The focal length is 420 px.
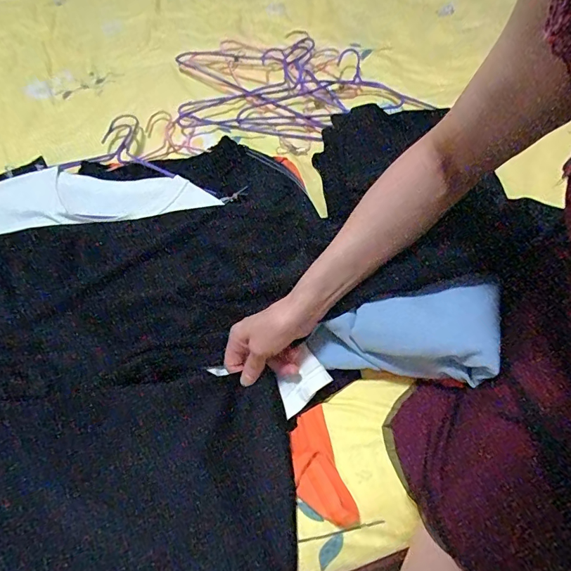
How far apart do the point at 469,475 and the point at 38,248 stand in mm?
577

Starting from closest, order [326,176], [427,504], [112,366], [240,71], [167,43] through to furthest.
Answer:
[427,504] < [112,366] < [326,176] < [240,71] < [167,43]

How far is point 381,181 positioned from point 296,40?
638 mm

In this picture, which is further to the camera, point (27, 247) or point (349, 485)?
point (27, 247)

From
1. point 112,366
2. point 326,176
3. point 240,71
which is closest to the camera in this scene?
point 112,366

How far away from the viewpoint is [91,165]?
0.676m

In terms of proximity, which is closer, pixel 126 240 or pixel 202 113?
pixel 126 240

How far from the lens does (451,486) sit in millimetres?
394

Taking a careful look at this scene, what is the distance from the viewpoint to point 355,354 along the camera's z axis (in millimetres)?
462

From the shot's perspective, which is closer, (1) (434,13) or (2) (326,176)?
(2) (326,176)

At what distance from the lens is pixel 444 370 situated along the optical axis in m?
0.444

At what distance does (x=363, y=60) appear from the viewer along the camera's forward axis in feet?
2.736

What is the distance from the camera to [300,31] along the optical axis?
91.9 centimetres

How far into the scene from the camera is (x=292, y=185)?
0.635 metres

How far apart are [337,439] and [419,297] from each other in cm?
17.8

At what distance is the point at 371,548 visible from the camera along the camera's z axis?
0.409 m

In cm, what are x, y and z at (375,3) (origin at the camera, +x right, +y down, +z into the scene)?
(21.4, -67.1, 99.1)

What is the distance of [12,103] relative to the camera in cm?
80.4

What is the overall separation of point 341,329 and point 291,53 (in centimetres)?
63.5

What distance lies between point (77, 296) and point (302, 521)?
39.2 cm

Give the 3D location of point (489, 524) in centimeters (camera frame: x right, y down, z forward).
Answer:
(17.4, 20.4, 35.5)

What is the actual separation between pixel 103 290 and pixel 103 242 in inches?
2.60

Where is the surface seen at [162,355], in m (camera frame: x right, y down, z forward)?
(-0.162, 0.092, 0.549)
